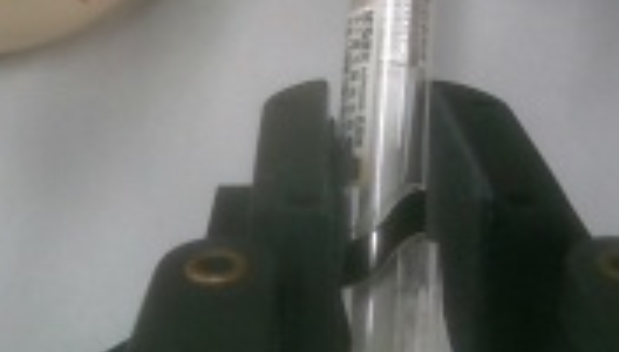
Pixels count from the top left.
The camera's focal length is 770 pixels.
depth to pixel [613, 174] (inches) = 7.8
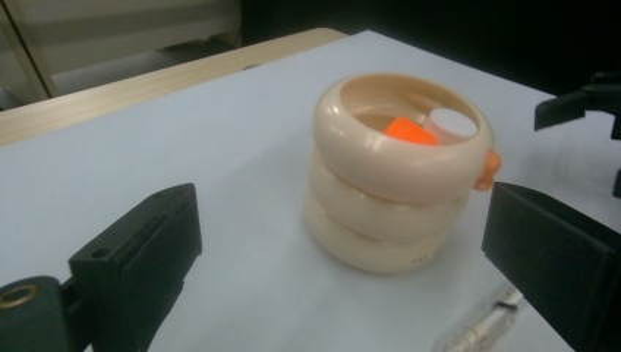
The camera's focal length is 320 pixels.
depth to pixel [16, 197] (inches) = 8.7
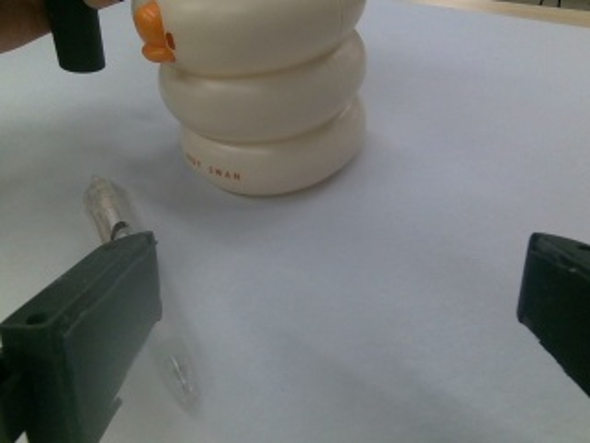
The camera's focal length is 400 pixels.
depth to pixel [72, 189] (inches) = 9.2
